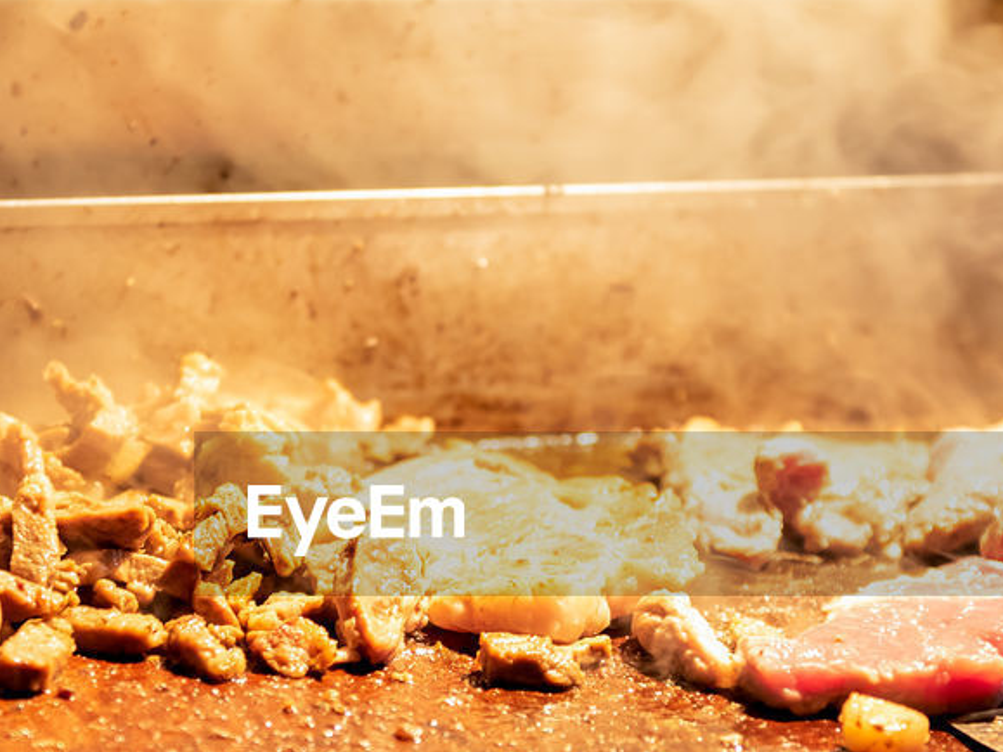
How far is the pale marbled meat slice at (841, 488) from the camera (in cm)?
174.3
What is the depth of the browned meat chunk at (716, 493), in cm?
176.6
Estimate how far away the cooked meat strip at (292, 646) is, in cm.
158.9
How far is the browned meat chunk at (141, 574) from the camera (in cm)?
163.0
